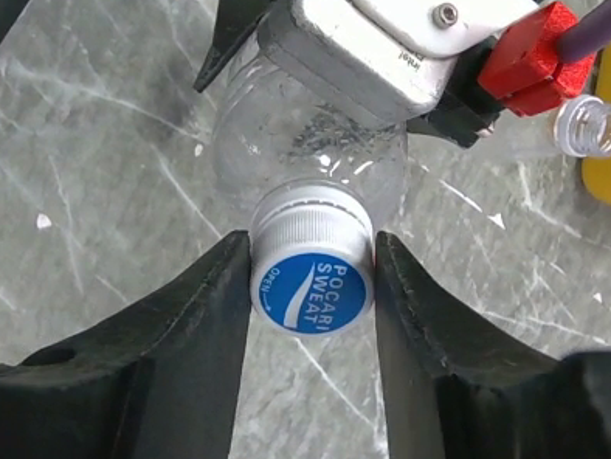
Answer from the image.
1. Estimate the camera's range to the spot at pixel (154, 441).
Looks like 7.2 cm.
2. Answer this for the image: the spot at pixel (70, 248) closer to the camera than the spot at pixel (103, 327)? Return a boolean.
false
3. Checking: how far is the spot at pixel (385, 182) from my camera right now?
Roughly 17.2 cm from the viewpoint.
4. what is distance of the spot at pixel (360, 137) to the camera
Approximately 16.4 cm.
